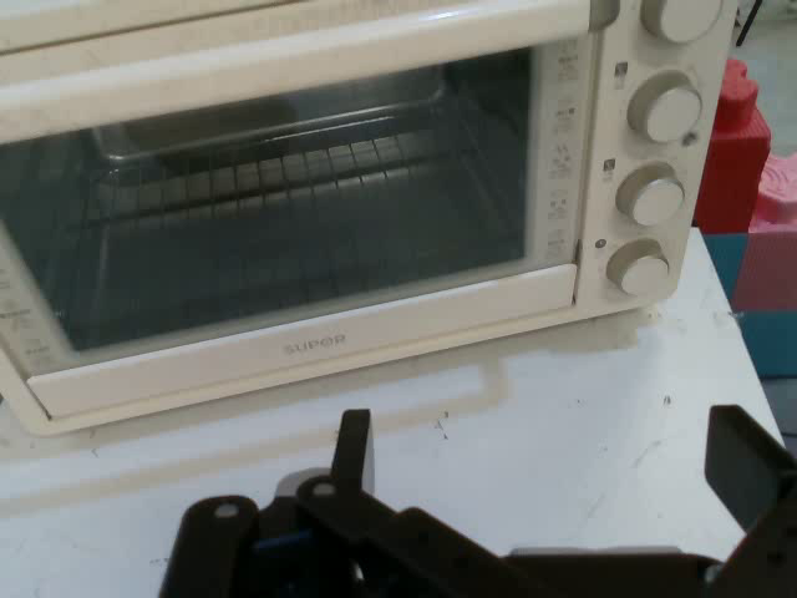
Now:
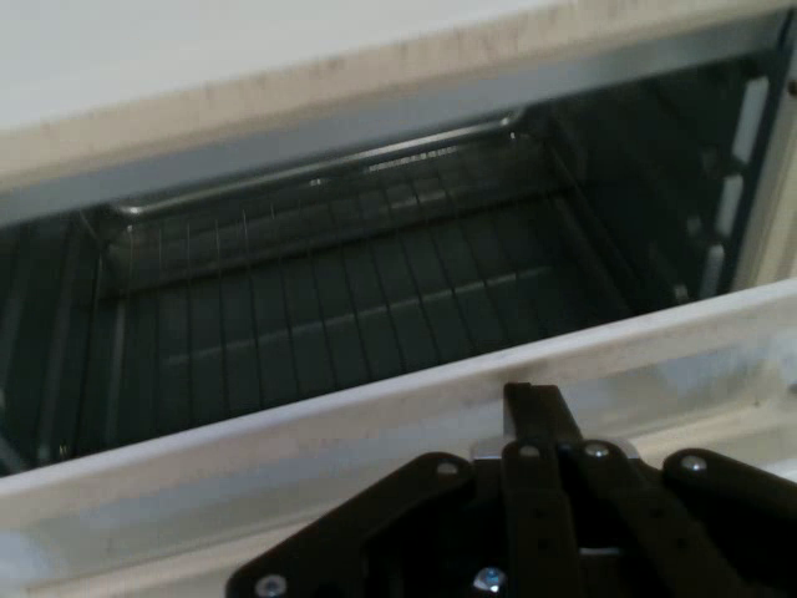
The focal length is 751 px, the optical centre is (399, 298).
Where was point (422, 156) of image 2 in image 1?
[360, 122]
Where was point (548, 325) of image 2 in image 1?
[446, 246]
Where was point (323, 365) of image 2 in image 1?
[267, 272]
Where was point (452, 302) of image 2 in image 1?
[376, 235]
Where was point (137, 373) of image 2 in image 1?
[117, 275]
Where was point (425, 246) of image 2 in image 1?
[356, 190]
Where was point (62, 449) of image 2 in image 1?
[57, 316]
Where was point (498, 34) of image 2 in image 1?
out of view
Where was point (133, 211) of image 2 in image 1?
[118, 158]
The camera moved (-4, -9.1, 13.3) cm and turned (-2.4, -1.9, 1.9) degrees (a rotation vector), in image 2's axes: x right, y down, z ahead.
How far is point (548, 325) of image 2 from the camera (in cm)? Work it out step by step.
Match in image 1: (446, 246)
Lens distortion: small
With the camera's turn undone = (446, 246) rotated by (2.4, 1.9, -1.9) degrees = (469, 212)
Shift in y = 212 − 325 = -113 px
Pixels from centre = 212 − 298 = -86 px
Depth = (focal length × move down − pixels from centre × move ahead) ÷ shift = (751 × (-9.1) − (-86) × 13.3) ÷ (-113) = (-6834.1 − (-1143.8)) ÷ (-113) = -5690.3 ÷ (-113) = 50.4 cm
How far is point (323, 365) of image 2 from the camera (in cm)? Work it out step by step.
Match in image 1: (267, 272)
Lens distortion: small
With the camera's turn undone = (267, 272) rotated by (2.4, 1.9, -1.9) degrees = (291, 245)
Shift in y = 245 − 365 = -120 px
Pixels from centre = 245 − 298 = -53 px
Depth = (focal length × move down − pixels from centre × move ahead) ÷ shift = (751 × (-9.1) − (-53) × 13.3) ÷ (-120) = (-6834.1 − (-704.9)) ÷ (-120) = -6129.2 ÷ (-120) = 51.1 cm
